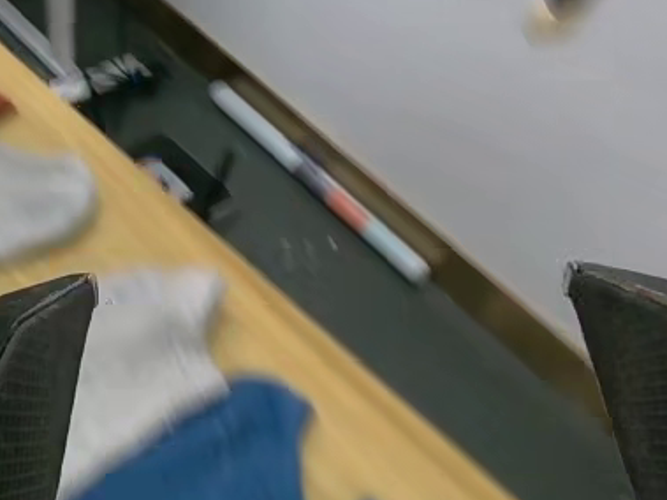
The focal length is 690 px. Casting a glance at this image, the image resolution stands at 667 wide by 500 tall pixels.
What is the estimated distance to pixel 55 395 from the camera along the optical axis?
8.6cm

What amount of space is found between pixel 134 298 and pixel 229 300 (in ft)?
0.17

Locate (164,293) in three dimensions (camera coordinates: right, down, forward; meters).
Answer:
(-0.094, 0.023, 0.378)

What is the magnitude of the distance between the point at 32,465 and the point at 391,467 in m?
0.29

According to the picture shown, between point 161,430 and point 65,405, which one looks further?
point 161,430

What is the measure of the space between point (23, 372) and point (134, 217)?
1.150 ft

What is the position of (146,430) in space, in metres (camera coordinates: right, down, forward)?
(-0.088, 0.085, 0.322)

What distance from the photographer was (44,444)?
0.269 feet

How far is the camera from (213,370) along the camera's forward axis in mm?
354

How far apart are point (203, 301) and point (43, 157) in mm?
147

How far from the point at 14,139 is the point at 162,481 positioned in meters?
0.25

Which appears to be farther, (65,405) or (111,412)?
(111,412)

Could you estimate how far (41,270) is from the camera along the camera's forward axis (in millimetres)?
369

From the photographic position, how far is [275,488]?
0.32 meters

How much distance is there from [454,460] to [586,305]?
27.6cm

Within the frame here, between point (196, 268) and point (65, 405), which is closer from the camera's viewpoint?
point (65, 405)

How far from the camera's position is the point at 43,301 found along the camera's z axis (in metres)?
0.08

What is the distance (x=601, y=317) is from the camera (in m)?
0.10

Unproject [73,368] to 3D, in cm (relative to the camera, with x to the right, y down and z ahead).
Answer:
(-3.6, 1.6, 9.4)

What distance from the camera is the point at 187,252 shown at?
405 mm

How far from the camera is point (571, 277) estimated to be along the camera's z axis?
0.11m
